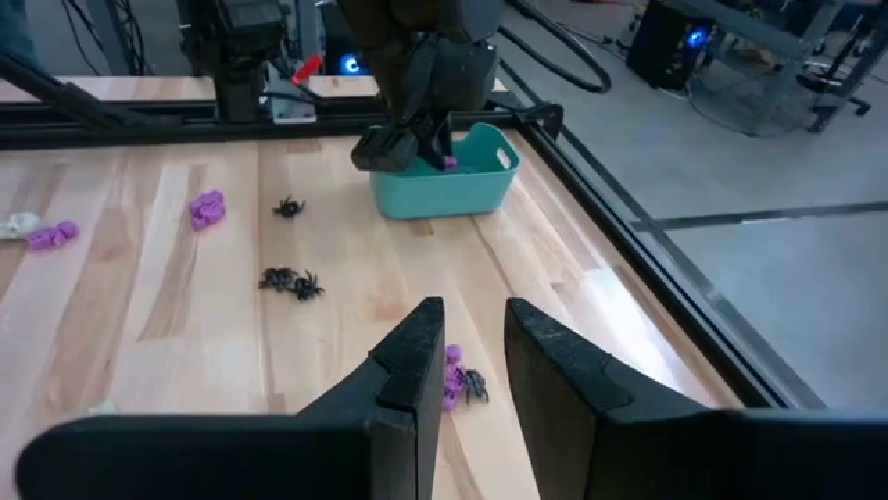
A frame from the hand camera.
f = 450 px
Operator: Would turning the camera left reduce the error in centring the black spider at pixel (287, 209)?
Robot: yes
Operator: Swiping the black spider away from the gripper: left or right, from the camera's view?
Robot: left
